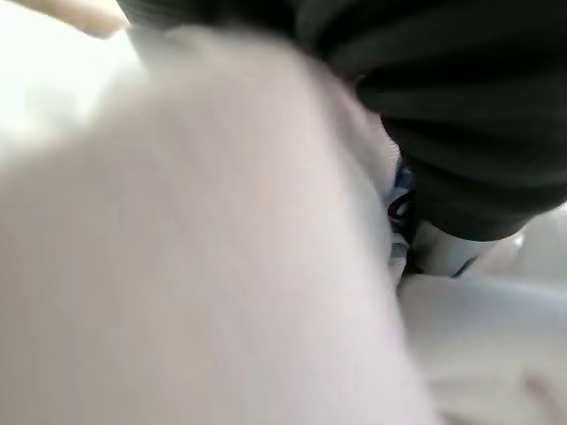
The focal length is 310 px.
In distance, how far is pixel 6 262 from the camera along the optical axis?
8.7 cm

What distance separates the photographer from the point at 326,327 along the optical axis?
0.082 m

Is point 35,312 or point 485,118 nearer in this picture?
point 485,118

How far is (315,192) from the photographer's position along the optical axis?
8.5cm

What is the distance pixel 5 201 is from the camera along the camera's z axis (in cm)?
9.2

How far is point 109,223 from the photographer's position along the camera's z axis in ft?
0.271

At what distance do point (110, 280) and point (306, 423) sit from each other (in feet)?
0.209

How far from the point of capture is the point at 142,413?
7.0 cm

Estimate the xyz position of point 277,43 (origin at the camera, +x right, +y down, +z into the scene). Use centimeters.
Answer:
(-0.2, -4.5, 8.6)

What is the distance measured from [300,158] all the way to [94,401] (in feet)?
0.263

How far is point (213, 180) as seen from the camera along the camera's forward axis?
8.1cm

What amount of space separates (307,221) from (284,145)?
0.070ft

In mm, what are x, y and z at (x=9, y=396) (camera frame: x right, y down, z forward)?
(-76, 51, 80)

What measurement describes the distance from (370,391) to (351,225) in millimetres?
50

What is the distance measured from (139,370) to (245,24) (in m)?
0.092

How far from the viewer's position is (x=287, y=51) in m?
0.087

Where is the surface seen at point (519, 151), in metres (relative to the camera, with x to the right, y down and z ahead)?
(0.047, -0.012, 0.062)

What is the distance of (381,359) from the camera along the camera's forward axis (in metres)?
0.092

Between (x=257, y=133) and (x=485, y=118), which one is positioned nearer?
(x=485, y=118)
